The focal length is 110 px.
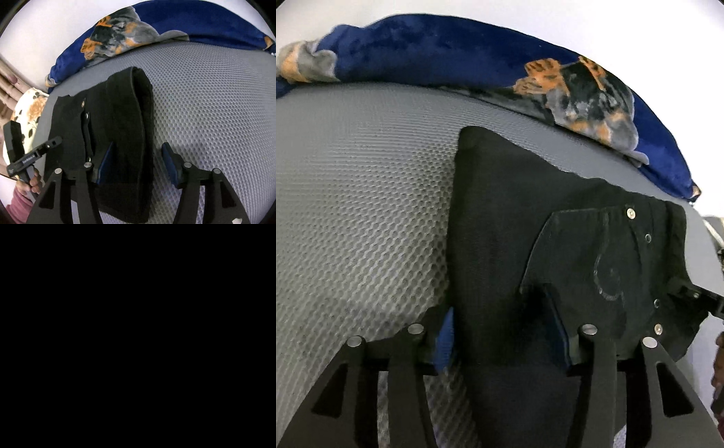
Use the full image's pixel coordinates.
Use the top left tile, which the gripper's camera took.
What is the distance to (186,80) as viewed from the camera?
0.157 meters

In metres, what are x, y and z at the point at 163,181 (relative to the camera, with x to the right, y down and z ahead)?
(0.032, 0.080, 0.113)

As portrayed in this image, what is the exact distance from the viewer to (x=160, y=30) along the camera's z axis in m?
0.178

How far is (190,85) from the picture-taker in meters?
0.151

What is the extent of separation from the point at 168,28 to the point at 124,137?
0.243 metres

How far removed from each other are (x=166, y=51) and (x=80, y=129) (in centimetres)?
24.0

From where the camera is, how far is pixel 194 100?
13.9 cm

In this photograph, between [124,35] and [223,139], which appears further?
[124,35]

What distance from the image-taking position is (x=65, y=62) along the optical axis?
0.294 metres

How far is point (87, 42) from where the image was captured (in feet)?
0.778

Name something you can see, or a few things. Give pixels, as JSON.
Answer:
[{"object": "floral pillow", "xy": [29, 106]}]

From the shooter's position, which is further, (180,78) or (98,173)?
(180,78)

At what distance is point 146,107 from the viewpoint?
132 mm

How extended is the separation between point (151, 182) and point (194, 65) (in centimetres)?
20.5

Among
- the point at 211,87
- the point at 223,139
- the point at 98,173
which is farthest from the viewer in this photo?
the point at 211,87

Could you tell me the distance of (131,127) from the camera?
0.373 ft

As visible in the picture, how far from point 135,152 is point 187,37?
27.2 centimetres

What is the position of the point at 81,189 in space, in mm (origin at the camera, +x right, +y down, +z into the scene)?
(-36, 46, 50)
